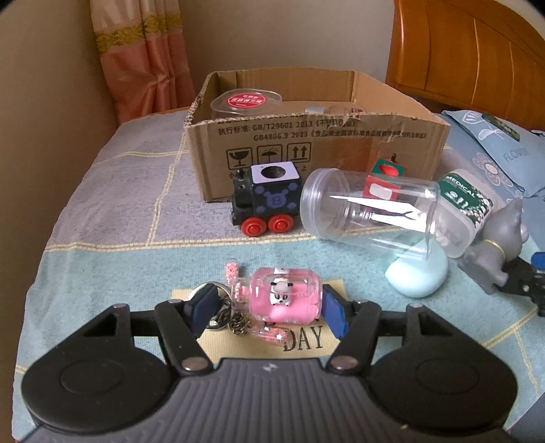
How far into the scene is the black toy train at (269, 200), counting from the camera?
7.0 inches
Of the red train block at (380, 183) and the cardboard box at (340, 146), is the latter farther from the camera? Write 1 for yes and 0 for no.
1
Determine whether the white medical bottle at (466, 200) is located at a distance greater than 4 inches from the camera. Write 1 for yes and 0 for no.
1
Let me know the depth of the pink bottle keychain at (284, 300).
5.2 inches
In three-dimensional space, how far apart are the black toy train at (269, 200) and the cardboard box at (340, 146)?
3.2 inches
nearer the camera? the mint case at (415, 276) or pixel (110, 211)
the mint case at (415, 276)
